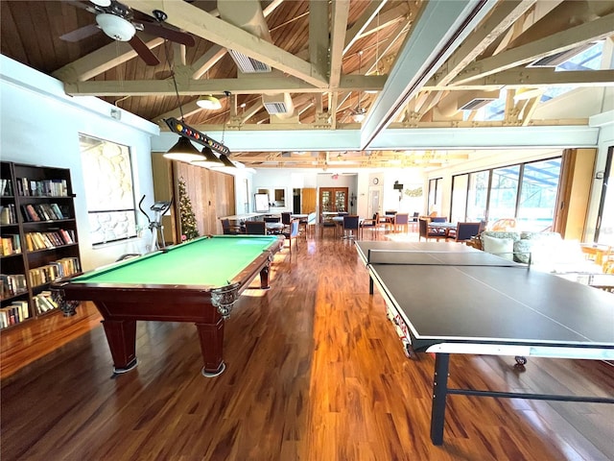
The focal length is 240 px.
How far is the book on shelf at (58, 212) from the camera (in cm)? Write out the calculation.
Opposite edges: (49, 204), (68, 218)
Actual size ≈ 29.7 cm
Size in the image = √((68 − 49)² + (218 − 204)²) = 24 px
Distance from the camera = focal length × actual size ÷ size in the image = 240 × 29.7 ÷ 24 = 297.0 cm
